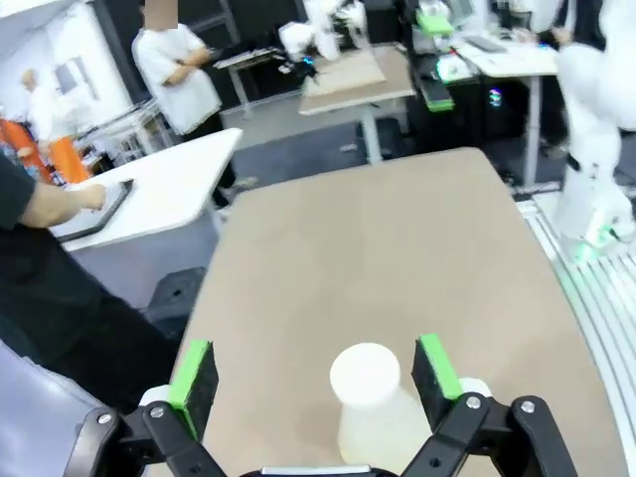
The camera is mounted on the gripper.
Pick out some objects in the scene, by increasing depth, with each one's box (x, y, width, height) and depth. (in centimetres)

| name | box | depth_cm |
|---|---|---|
| white plastic bottle | [330, 343, 101, 132] | 25.9 |
| gray laptop | [51, 180, 82, 62] | 104.1 |
| white table | [65, 128, 177, 123] | 106.5 |
| black plastic chair | [144, 267, 63, 75] | 133.5 |
| white table | [455, 38, 102, 150] | 140.0 |
| white table | [299, 45, 115, 120] | 151.2 |
| gray laptop | [463, 35, 45, 19] | 165.9 |
| white table | [215, 49, 59, 70] | 381.7 |

